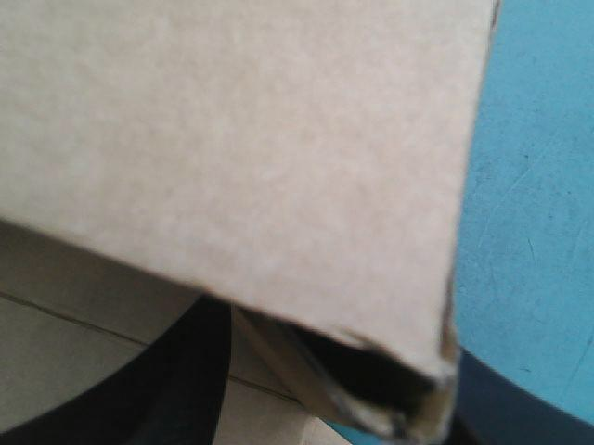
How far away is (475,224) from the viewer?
0.866 ft

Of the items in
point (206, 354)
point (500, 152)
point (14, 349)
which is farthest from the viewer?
point (500, 152)

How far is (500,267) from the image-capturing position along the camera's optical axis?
0.256m

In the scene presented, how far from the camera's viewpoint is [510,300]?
24.9 cm

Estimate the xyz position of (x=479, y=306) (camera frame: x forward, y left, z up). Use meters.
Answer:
(0.248, -0.099, -0.057)

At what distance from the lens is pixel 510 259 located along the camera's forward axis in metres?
0.258

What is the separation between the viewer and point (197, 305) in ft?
0.348

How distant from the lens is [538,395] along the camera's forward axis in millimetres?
233

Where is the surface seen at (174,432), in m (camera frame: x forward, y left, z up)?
(0.073, 0.019, -0.036)

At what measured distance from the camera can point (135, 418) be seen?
0.065 meters

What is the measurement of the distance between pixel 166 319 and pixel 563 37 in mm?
308

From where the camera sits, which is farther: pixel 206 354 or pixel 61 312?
pixel 61 312

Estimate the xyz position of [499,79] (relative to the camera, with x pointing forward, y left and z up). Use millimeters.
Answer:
(297, -131, 79)

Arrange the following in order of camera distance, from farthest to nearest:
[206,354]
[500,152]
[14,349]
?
[500,152]
[14,349]
[206,354]

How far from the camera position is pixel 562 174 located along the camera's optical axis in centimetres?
27.5

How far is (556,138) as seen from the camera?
28.4cm

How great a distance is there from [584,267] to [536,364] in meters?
0.062

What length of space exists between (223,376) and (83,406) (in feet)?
0.148

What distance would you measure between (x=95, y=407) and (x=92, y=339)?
7.31 inches

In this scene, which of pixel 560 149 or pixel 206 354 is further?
pixel 560 149

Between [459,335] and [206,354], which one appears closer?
[206,354]

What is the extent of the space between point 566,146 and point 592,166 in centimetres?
1.8

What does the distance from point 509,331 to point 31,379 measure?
24.6 cm
